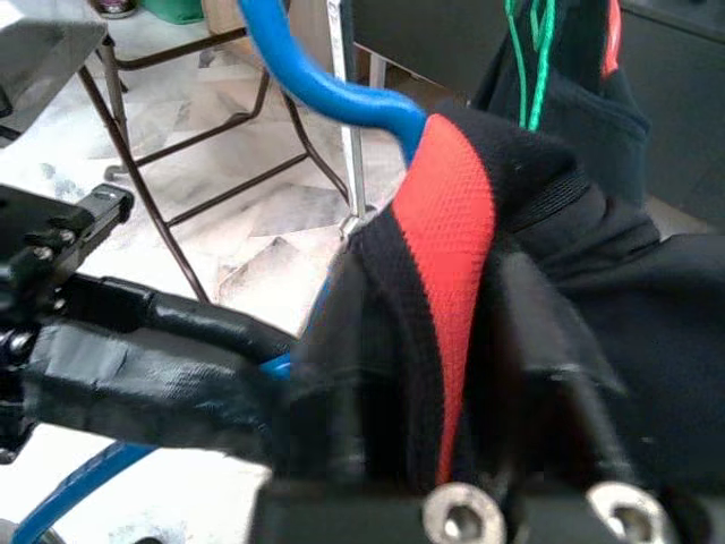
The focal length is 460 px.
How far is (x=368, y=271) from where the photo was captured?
0.066 meters

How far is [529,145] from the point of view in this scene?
0.249 ft

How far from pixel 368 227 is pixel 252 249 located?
107.0cm

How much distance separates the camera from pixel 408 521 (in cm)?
6.1

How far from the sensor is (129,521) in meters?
0.804

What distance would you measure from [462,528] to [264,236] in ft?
3.645

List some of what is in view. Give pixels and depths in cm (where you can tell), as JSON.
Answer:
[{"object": "blue hook", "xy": [304, 70]}, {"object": "red collar", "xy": [453, 243], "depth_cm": 6.3}]

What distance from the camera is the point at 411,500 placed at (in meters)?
0.064

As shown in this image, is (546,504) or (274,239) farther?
(274,239)

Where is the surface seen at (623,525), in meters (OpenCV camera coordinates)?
(0.035, 0.035, 0.060)

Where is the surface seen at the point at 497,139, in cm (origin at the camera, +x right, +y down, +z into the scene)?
(2.1, -2.0, 7.1)

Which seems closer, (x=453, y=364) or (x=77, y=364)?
(x=453, y=364)

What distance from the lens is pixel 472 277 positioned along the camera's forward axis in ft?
0.209

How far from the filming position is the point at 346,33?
0.611m

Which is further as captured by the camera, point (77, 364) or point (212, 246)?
point (212, 246)

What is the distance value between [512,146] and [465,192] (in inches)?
0.58

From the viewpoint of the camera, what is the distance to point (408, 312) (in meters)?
0.060
